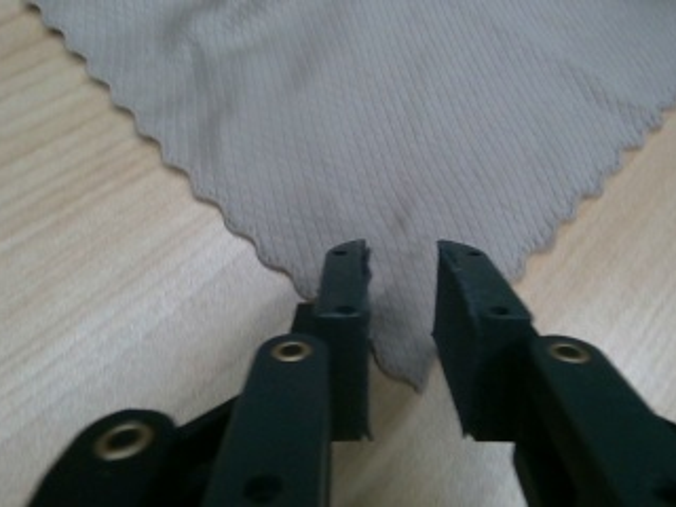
Seen from the camera, point column 459, row 68 lies at a depth of 6.2 in.
Along the camera's viewing axis, point column 132, row 201 is 5.0 in out.
Point column 459, row 68 lies at a distance from point column 484, row 172 of about 1.7 in.
Looking through the camera, point column 381, row 358 is about 4.4 in away.
Point column 381, row 358 and point column 315, row 91 are 3.5 in apart.
The actual distance between point column 292, row 203 and point column 132, row 201 is close to 1.7 in.
